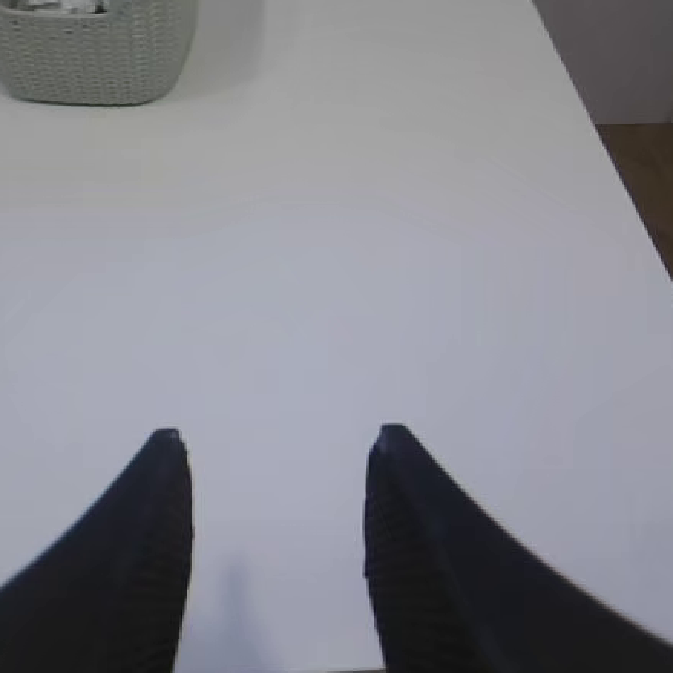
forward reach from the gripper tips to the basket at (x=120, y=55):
0.411 meters
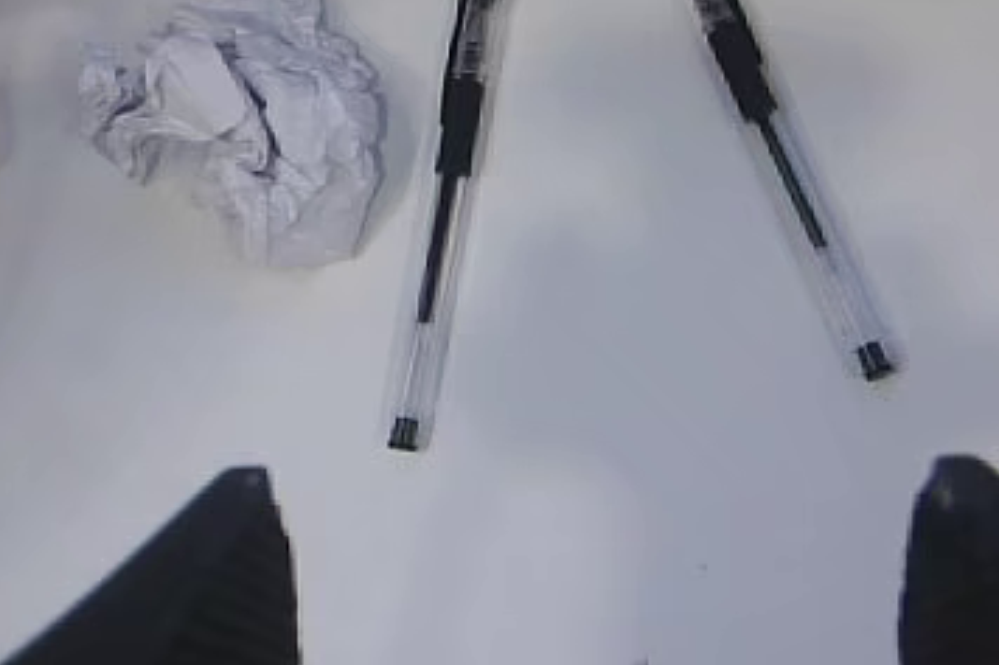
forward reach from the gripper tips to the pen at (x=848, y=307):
0.233 meters
